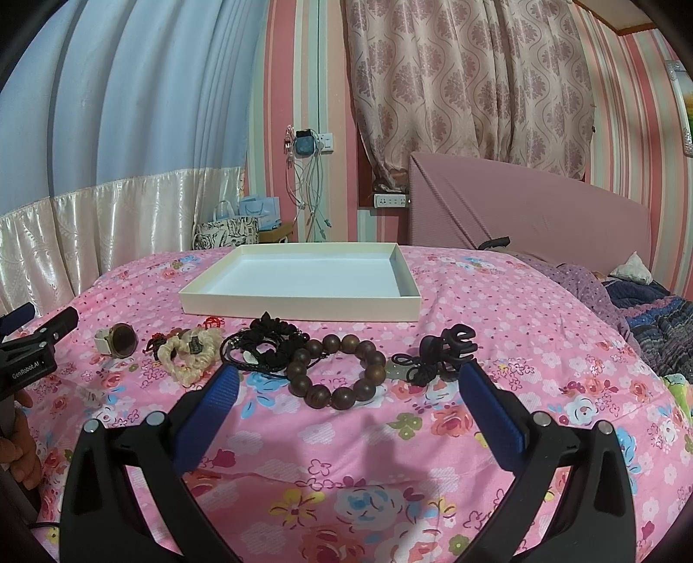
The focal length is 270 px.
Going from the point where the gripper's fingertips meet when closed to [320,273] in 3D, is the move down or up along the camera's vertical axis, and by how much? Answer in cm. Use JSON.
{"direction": "up", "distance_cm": 5.5}

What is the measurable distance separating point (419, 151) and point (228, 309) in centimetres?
107.5

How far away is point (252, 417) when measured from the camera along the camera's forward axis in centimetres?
18.4

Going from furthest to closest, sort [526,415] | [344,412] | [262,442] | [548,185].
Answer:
1. [548,185]
2. [344,412]
3. [262,442]
4. [526,415]

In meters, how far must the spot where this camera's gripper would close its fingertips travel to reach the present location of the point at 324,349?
0.14

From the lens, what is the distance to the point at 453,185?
1.04m

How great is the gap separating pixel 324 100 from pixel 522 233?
1115 millimetres

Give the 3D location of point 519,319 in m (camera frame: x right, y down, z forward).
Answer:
(0.229, 0.047, 0.299)

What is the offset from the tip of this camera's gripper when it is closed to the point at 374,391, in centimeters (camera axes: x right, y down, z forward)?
(2.1, 5.1, 7.6)

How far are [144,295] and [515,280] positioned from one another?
67.0 centimetres

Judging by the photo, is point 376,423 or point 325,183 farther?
point 325,183

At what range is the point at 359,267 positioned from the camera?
49.1cm

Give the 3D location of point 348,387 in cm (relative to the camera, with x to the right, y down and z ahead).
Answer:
(0.1, 8.3, 20.4)

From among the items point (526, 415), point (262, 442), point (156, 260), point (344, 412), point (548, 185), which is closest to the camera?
point (526, 415)

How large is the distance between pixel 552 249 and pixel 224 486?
1.49 meters

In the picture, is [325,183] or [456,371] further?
[325,183]

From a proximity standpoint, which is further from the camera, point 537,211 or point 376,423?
point 537,211

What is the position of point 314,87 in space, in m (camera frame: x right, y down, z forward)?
(-0.152, -0.910, 0.986)

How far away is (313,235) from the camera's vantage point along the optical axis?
1265 millimetres

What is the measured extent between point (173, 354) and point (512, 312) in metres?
0.43

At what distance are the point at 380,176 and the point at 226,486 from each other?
1205 millimetres

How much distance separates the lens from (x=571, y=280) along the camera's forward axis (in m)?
0.71

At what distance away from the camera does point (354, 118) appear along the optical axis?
3.405ft

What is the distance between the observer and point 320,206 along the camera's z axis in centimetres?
121.2

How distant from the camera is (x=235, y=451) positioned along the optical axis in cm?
14.9

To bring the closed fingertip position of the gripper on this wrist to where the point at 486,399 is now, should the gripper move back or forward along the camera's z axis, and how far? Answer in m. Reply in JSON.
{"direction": "back", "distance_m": 0.051}

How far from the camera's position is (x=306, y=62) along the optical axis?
3.053 feet
